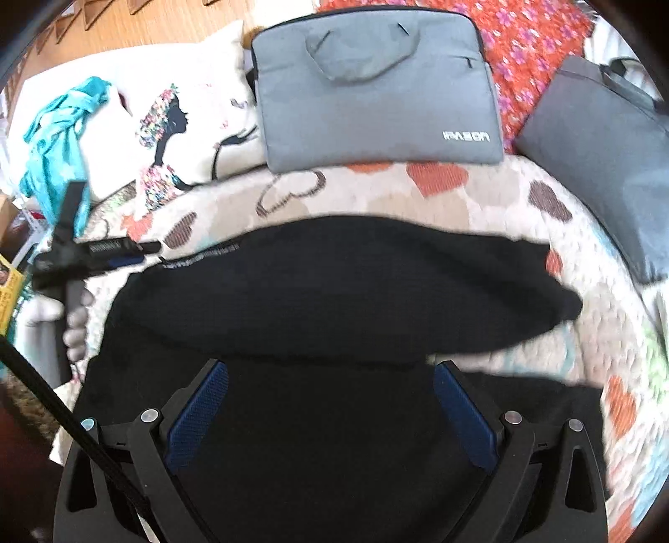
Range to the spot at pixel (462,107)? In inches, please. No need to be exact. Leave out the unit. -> 11
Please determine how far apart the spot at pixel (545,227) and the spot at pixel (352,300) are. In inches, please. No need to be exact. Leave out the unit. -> 10
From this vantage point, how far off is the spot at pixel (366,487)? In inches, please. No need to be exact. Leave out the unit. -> 5
